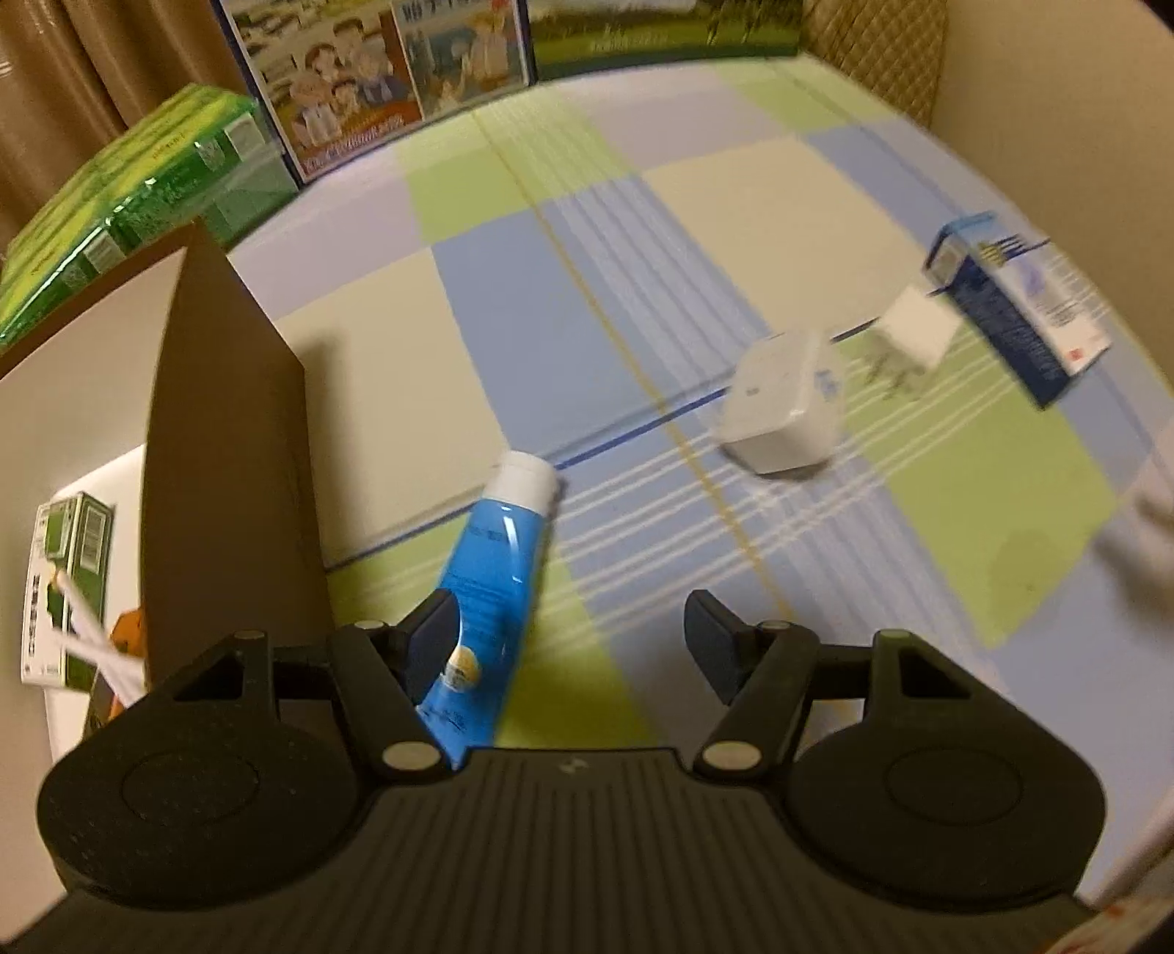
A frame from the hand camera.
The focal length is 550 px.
Q: distance between the white charger @ x=784, y=398 and the blue hand-cream tube @ x=491, y=571? I need it in millimeters.
131

For this image, determine the depth of the blue hand-cream tube @ x=491, y=571. I need it in millimeters.
207

the white cap @ x=523, y=481 how wide
I need it in millimeters.
27

Guess how far the tall brown cardboard box @ x=165, y=352 is from the lens. I need it in millimeters.
140

From where this photo was taken, how far away is the white cap @ x=523, y=481? I need it in millimeters.
216

